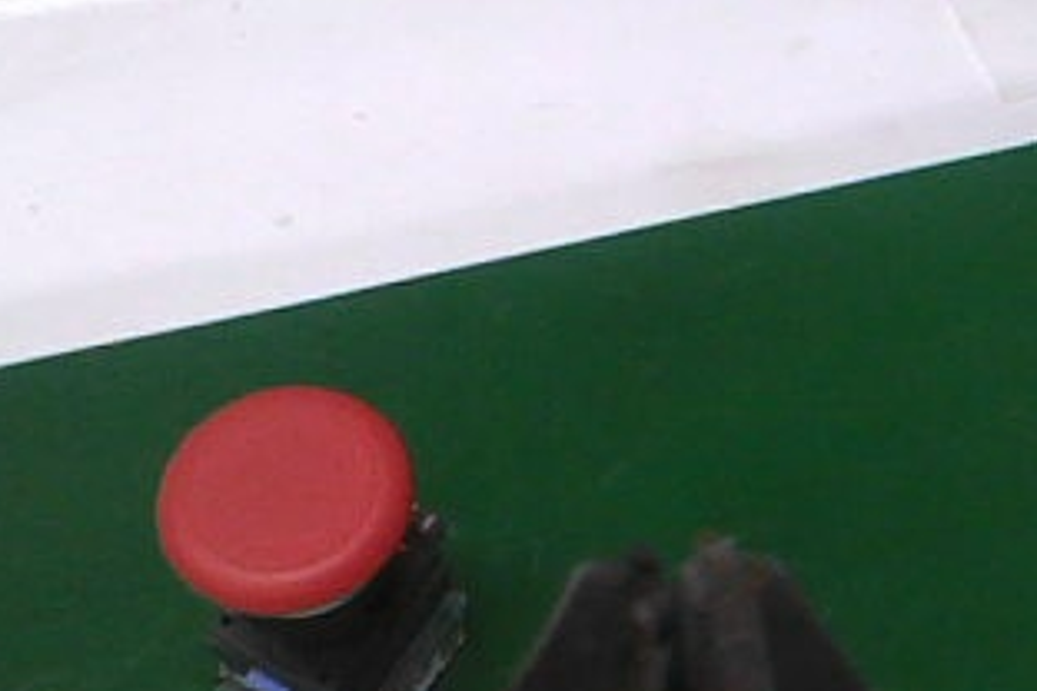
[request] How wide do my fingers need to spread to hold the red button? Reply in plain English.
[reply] Around 1.5 inches, I'd say.
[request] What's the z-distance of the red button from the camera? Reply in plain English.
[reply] About 9.7 inches from the camera.
